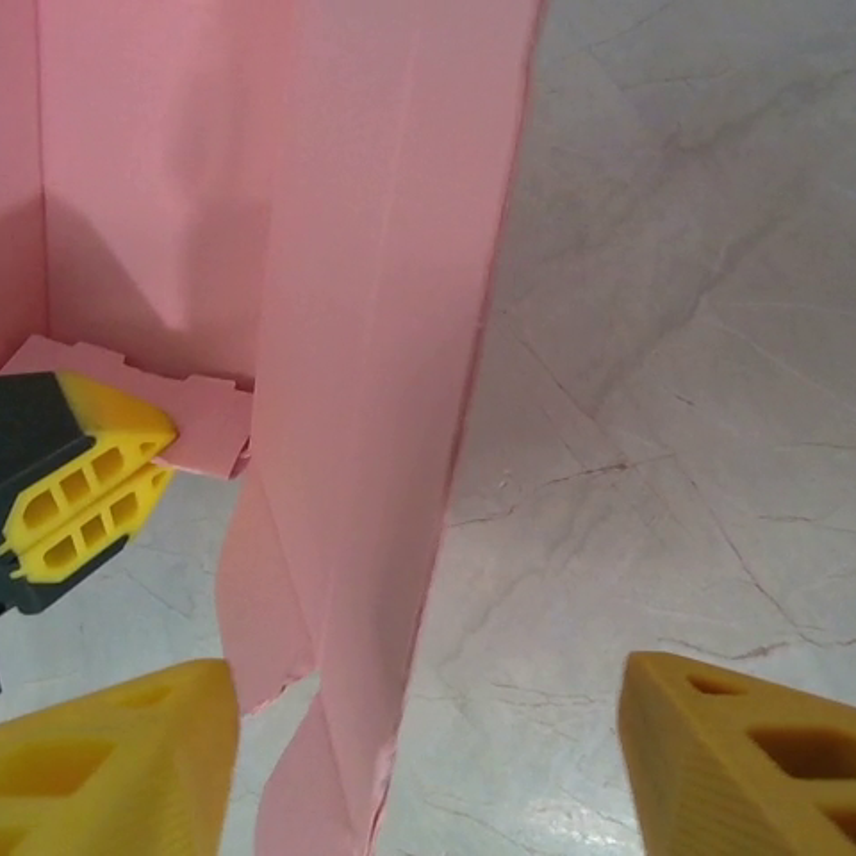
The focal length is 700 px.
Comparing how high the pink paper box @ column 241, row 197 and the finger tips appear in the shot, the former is higher.
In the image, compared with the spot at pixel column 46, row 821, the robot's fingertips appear higher.
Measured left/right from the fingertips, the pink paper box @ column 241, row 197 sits 6 cm to the left.
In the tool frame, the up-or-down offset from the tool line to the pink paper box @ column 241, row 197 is 4 cm up.
